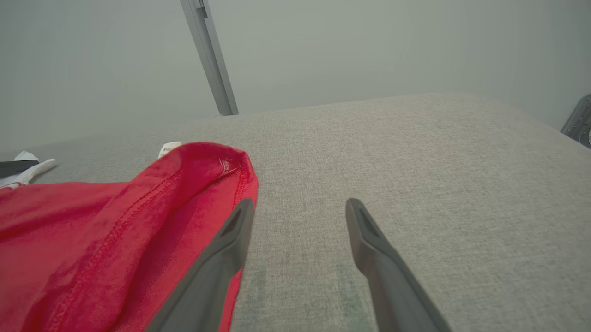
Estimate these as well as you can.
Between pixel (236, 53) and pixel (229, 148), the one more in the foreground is pixel (229, 148).
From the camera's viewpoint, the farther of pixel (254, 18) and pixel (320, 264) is pixel (254, 18).
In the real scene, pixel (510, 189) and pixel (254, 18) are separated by 0.562 metres, point to point.
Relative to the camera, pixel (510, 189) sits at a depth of 0.171 metres.
